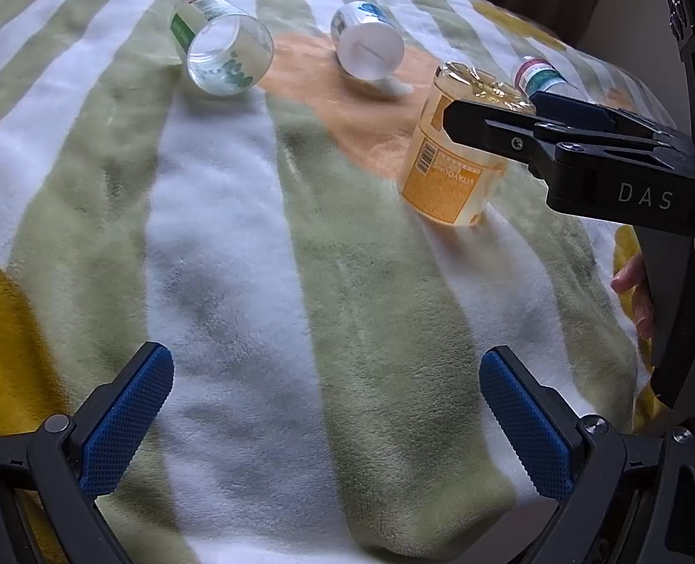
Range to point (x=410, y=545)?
4.7 inches

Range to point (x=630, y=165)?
3.3 inches

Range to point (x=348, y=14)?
10.5 inches

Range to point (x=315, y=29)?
13.4 inches

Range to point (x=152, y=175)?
6.4 inches

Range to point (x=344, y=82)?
10.9 inches

